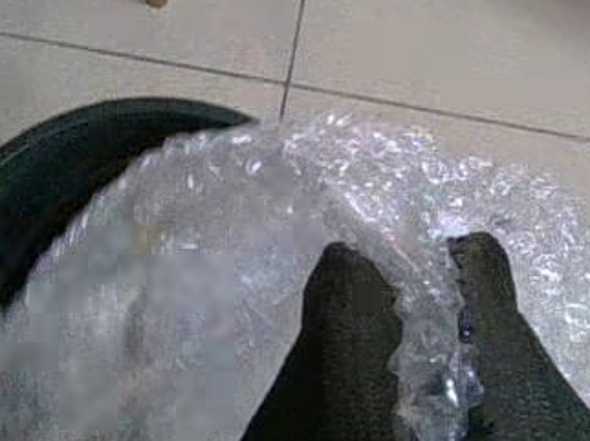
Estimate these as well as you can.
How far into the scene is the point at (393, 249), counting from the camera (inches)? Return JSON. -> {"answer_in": 3.5}
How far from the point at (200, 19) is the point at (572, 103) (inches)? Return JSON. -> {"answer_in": 14.8}
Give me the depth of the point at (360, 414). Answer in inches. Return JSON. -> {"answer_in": 2.4}
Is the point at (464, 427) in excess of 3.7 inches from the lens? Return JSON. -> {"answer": false}
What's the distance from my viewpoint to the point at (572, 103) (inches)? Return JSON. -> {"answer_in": 28.2}
